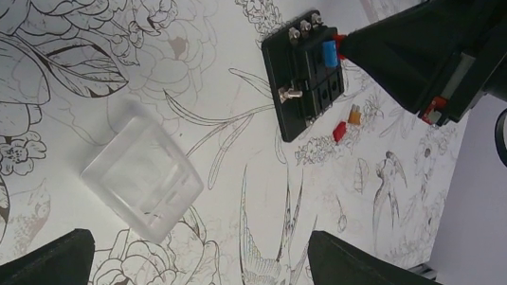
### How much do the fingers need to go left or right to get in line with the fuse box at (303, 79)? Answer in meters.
right: 0.081

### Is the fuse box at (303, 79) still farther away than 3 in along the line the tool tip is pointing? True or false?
True.

